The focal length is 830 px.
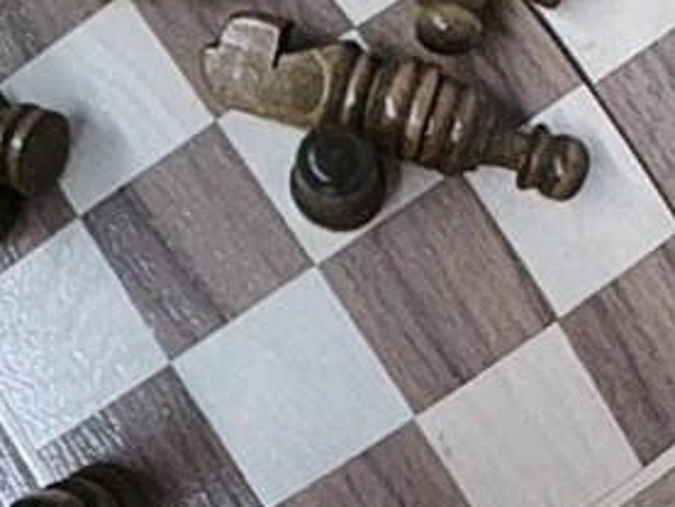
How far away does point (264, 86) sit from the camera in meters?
0.131

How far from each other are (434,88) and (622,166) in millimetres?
40

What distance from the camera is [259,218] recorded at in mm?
141

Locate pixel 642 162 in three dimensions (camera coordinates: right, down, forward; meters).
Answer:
(0.054, -0.016, 0.141)

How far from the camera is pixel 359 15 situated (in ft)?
0.470

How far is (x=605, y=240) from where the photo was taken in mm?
140

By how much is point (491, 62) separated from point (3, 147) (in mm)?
84

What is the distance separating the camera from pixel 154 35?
14.3cm

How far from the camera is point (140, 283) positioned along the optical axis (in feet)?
0.459

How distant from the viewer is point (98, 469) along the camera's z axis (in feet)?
0.440

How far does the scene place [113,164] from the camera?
0.465ft

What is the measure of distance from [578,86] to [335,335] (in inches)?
2.42

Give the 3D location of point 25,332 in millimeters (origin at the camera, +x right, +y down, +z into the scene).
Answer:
(-55, 14, 139)

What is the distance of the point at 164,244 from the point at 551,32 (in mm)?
78

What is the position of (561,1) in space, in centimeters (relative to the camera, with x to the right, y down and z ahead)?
(3.9, -4.3, 13.5)

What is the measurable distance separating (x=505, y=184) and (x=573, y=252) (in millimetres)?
17

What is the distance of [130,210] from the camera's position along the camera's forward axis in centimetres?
14.1

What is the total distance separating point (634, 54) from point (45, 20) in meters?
0.108
